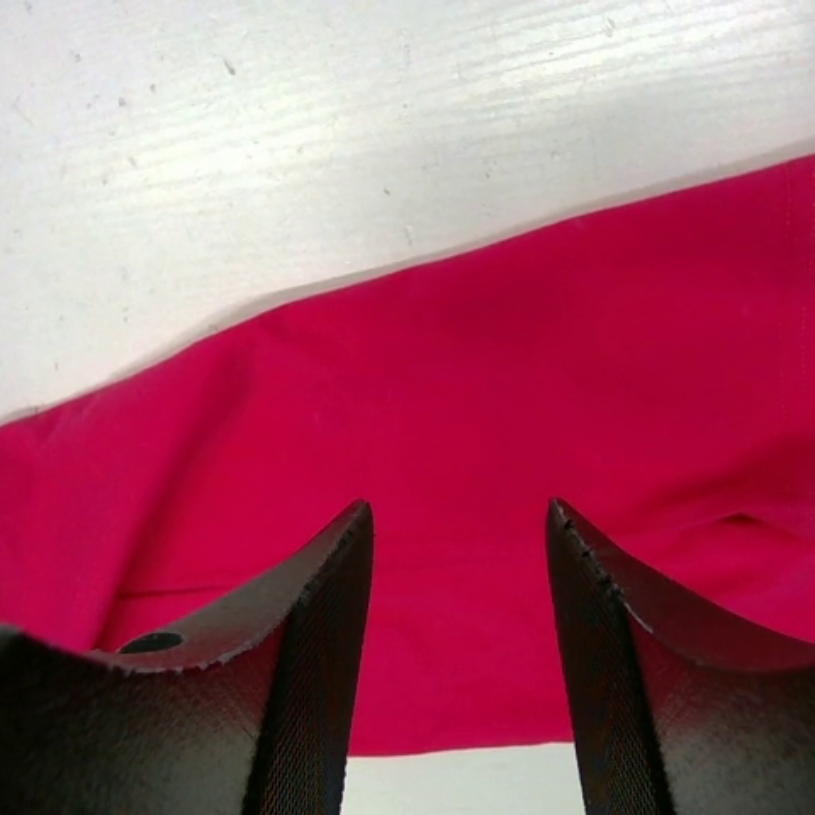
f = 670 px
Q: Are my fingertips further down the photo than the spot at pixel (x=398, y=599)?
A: No.
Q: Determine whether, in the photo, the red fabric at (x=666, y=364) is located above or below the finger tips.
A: The red fabric at (x=666, y=364) appears above the finger tips in the photo.
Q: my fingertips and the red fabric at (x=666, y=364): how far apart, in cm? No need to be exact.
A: About 12 cm straight-line.
